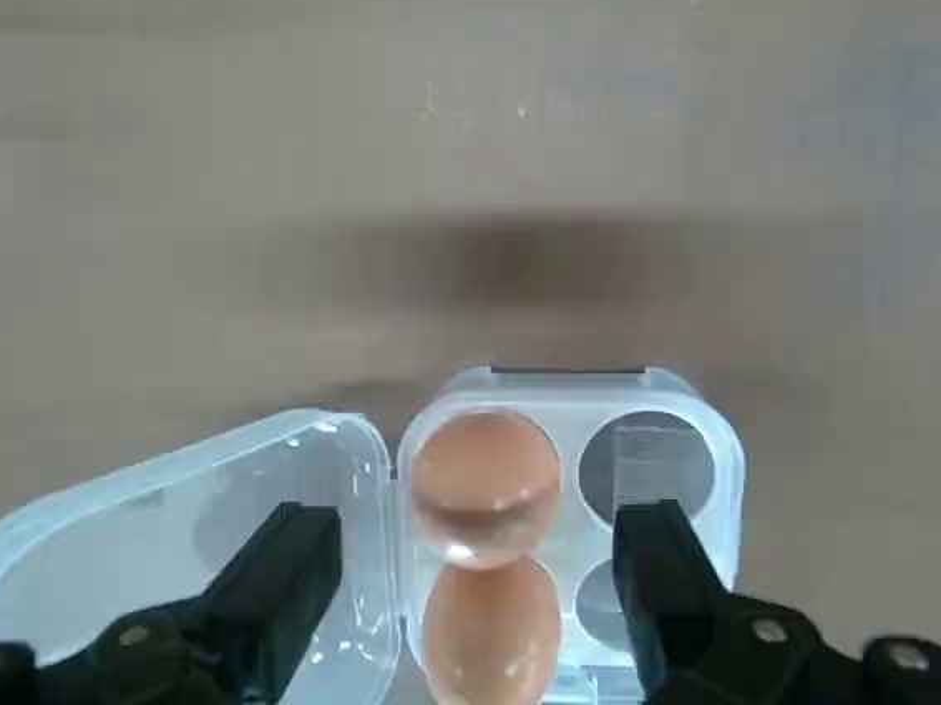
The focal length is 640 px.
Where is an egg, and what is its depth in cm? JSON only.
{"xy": [493, 621], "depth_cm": 18.3}
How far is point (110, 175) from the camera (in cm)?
21.2
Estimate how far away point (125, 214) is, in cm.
21.5
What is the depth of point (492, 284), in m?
0.214
